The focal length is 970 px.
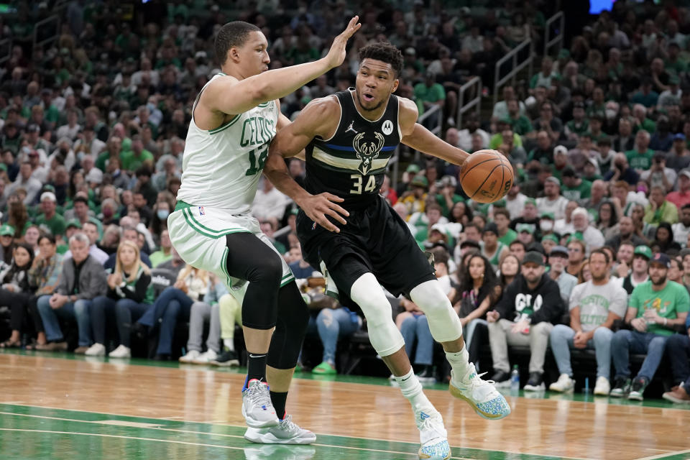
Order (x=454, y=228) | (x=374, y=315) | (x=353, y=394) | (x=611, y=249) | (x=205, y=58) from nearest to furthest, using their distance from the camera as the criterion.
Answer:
(x=374, y=315) < (x=353, y=394) < (x=611, y=249) < (x=454, y=228) < (x=205, y=58)

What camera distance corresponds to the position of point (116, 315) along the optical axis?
1171 centimetres

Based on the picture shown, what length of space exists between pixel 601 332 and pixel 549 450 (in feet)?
13.9

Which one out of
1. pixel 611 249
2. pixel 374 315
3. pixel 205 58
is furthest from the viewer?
pixel 205 58

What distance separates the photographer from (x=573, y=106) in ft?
48.8

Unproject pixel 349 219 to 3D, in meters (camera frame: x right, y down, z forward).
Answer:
(0.03, -0.06, 5.29)

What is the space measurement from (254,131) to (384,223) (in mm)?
875

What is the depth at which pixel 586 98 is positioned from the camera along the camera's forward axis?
14.9 m

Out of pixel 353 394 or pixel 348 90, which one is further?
pixel 353 394

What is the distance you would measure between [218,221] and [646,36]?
1259 cm

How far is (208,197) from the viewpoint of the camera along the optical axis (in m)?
5.18

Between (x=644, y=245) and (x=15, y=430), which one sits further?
(x=644, y=245)

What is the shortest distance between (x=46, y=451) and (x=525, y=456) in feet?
7.84

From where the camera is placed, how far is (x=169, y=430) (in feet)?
17.9

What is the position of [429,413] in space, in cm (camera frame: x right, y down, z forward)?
(43, 93, 488)

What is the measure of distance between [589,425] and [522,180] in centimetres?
690

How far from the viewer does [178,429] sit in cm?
552

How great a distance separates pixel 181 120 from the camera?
17.1 m

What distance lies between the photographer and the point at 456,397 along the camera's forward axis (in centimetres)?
540

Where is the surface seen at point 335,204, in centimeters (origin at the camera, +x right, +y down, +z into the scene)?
(-5, -13, 506)

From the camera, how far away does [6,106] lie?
63.9 feet

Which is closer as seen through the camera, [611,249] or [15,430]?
[15,430]

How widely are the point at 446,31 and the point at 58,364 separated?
10.6 m
